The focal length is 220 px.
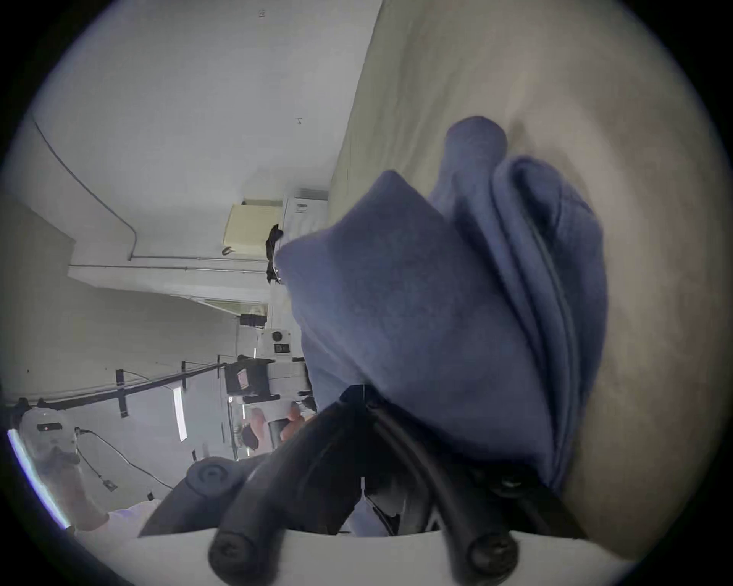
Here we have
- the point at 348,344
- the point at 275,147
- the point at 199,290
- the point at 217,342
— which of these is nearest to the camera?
the point at 348,344

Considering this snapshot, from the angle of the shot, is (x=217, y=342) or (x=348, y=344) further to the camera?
(x=217, y=342)

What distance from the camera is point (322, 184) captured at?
4.834ft

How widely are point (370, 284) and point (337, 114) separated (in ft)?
4.04

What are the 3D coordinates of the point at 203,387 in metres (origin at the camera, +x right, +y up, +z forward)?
(-2.438, -1.403, 2.441)

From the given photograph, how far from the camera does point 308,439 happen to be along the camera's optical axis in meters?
0.06

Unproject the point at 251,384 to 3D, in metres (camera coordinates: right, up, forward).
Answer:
(-0.119, -0.093, 0.190)

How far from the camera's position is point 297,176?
4.455 ft

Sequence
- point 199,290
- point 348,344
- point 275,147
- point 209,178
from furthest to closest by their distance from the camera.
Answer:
point 199,290
point 209,178
point 275,147
point 348,344

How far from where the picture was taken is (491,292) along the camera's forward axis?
0.07m

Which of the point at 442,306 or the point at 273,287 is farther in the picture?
the point at 273,287

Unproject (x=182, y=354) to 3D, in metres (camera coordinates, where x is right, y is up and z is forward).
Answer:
(-3.246, -1.072, 2.828)

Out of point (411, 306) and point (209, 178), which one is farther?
point (209, 178)

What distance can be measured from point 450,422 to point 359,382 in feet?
0.16

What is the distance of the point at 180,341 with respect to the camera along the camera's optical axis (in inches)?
112.74

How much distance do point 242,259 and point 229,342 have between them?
1.84 metres

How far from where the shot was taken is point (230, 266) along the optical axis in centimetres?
212.5

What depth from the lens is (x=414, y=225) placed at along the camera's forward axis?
79 millimetres

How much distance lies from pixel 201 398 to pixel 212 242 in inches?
90.23

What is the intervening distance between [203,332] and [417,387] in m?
4.17

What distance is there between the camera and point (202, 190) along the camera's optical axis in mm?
1331

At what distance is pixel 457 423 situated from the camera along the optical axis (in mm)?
64

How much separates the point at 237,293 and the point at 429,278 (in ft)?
8.62
